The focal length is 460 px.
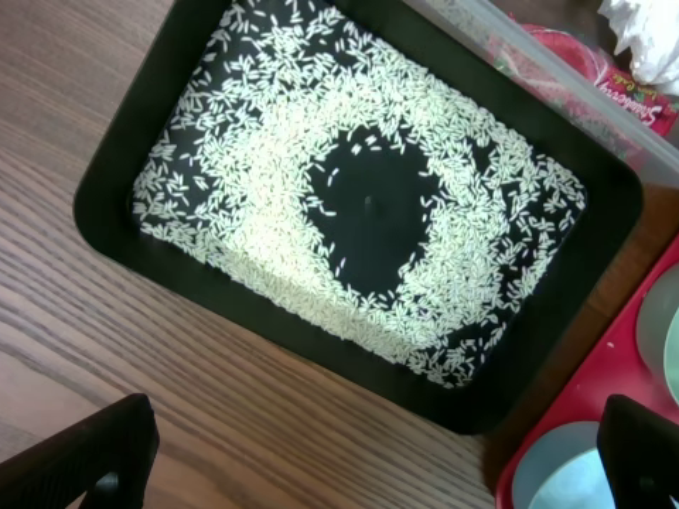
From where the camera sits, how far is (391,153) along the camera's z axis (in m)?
0.28

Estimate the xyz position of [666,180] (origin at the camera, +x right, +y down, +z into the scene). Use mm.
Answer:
(169, -39, 221)

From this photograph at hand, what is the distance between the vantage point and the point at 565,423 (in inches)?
12.57

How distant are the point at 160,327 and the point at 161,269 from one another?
4.5 centimetres

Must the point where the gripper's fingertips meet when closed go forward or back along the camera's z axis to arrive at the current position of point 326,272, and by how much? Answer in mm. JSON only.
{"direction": "forward", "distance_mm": 194}

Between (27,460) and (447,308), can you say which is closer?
(27,460)

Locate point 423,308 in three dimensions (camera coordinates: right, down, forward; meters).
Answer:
(0.055, 0.036, 0.297)

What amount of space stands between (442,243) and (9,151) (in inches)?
10.00

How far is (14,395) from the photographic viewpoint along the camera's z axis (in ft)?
0.99

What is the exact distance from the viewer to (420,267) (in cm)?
29.0

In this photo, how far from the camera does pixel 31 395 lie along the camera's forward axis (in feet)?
0.99

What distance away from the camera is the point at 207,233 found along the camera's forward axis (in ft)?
0.93

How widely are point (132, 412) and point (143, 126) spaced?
0.20 meters

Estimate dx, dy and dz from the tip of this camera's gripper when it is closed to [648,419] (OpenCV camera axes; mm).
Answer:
(46, -5, -20)

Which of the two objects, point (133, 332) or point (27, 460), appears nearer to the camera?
point (27, 460)

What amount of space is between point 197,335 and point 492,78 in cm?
23.4

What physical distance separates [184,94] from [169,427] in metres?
0.21

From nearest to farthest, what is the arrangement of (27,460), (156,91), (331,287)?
(27,460), (156,91), (331,287)

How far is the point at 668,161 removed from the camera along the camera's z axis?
0.19 meters

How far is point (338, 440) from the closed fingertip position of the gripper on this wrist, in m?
0.24

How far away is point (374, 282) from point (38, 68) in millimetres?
221

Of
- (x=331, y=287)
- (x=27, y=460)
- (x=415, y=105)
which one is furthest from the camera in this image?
(x=331, y=287)

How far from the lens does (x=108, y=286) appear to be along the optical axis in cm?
28.9

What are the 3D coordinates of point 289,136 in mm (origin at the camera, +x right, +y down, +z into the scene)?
(-29, -69, 271)

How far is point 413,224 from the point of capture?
284mm

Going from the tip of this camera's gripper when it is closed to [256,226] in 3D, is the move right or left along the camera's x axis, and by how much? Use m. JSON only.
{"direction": "left", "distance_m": 0.057}
